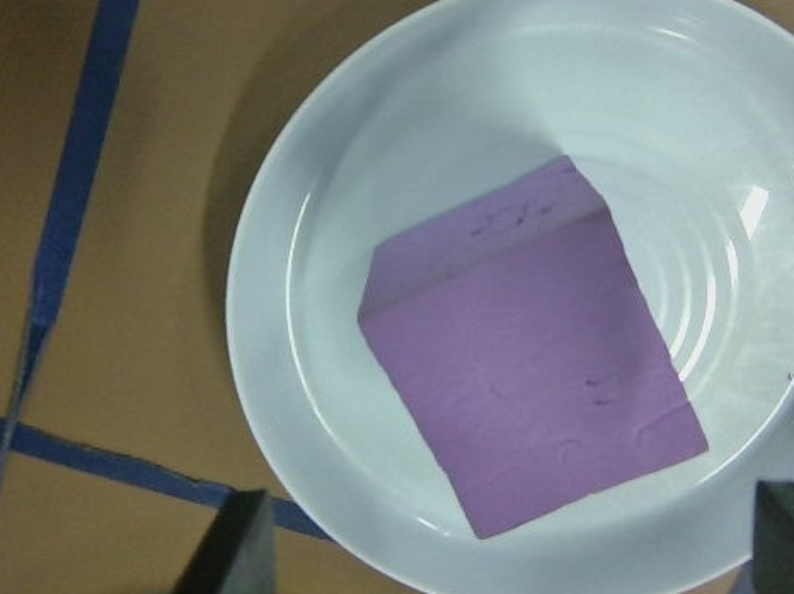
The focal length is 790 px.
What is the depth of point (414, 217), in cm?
22.8
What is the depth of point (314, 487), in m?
0.235
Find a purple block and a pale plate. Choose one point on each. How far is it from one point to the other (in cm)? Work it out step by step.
Purple block: pixel (530, 365), depth ≈ 17.9 cm
Pale plate: pixel (411, 119), depth ≈ 22.0 cm
Difference across the image ≈ 6.7 cm
Depth difference = 22.0 - 17.9 = 4.1 cm
Straight-line distance = sqrt(difference across the image^2 + depth difference^2) = sqrt(6.7^2 + 4.1^2) = 7.9 cm
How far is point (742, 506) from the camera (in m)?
0.251
